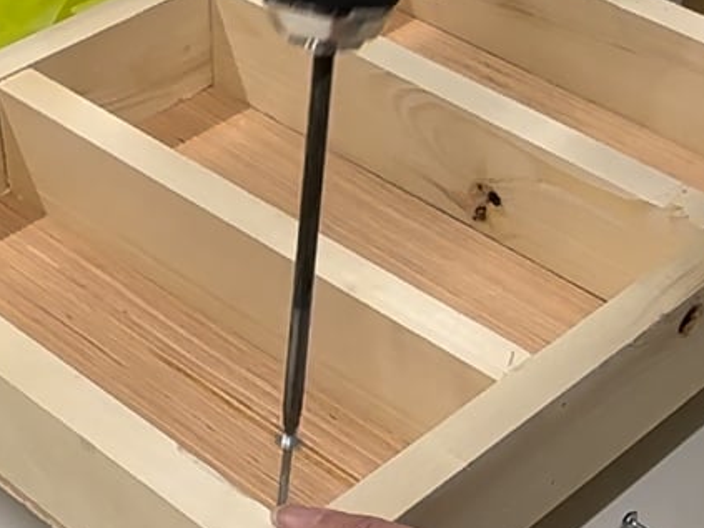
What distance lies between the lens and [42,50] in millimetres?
851

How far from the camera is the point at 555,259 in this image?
810mm

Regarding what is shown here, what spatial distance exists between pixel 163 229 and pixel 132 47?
16 centimetres

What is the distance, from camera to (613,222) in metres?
0.77

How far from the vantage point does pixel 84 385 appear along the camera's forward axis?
0.63 m

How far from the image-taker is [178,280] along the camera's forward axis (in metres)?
0.79

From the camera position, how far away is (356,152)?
884 mm

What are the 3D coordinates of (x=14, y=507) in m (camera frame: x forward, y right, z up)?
(0.72, -0.16, -0.11)

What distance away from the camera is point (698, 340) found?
69cm

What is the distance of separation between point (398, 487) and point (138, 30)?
16.1 inches

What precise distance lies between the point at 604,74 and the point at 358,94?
0.47 feet

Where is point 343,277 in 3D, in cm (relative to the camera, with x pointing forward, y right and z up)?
(70, 0, -1)

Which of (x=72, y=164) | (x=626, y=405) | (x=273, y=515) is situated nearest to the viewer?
(x=273, y=515)

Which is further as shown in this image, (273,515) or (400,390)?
(400,390)

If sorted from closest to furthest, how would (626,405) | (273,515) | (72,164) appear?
(273,515) < (626,405) < (72,164)

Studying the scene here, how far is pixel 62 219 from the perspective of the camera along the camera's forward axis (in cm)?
85

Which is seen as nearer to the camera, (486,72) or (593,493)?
(593,493)

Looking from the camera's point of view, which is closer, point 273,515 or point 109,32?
point 273,515

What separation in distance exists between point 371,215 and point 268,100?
119 mm

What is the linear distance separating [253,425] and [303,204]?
15cm

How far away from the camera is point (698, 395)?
76cm

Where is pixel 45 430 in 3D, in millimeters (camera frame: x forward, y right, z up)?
(620, -123, -67)

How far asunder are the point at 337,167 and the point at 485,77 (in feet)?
0.37
